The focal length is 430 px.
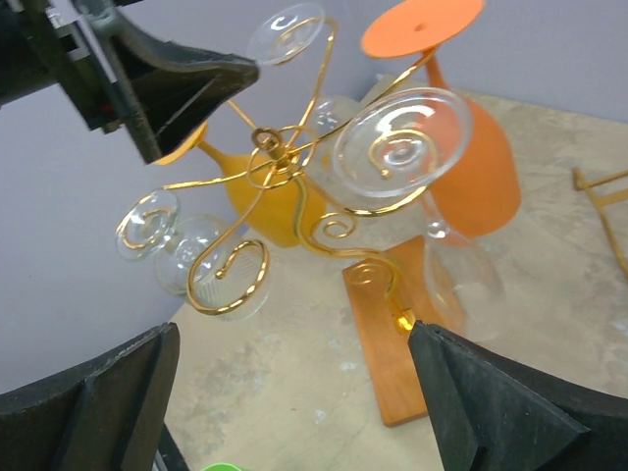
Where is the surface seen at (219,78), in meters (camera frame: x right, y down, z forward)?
(-0.053, -0.088, 0.237)

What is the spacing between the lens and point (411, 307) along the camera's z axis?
52.3 cm

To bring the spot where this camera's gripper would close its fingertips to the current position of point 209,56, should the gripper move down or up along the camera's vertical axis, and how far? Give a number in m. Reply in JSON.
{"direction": "up", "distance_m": 0.133}

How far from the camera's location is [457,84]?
70.2cm

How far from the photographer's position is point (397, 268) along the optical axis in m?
0.421

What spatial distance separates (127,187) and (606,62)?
64.7 cm

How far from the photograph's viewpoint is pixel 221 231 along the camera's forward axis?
12.38 inches

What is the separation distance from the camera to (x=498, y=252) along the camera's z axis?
1.727ft

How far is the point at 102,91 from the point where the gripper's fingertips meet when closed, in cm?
16.1

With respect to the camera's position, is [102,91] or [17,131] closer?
[102,91]

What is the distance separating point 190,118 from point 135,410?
181mm

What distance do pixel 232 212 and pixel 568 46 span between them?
54.5cm

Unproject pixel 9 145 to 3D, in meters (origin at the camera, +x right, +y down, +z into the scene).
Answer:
(-0.382, -0.113, 0.519)

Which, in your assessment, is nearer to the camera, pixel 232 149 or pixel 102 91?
pixel 102 91

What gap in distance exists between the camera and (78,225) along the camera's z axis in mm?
610

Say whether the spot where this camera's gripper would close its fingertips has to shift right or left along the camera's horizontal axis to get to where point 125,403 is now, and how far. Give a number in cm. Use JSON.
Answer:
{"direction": "left", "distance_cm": 3.8}

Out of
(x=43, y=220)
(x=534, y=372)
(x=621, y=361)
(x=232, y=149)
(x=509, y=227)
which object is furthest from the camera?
(x=232, y=149)

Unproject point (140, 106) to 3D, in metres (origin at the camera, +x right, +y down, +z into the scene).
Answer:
(-0.088, -0.065, 0.214)

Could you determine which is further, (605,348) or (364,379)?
(364,379)

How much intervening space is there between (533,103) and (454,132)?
1.674 feet

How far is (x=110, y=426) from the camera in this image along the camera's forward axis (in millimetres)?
90

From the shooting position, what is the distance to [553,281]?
48.0 centimetres

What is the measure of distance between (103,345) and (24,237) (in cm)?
24.0

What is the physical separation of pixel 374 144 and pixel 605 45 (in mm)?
427

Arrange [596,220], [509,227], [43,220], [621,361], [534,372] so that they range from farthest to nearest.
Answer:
[43,220] > [509,227] > [596,220] > [621,361] > [534,372]

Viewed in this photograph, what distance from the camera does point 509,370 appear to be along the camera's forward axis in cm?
9.4

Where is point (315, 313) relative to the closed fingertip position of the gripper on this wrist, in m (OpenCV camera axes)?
(0.008, 0.073, 0.461)
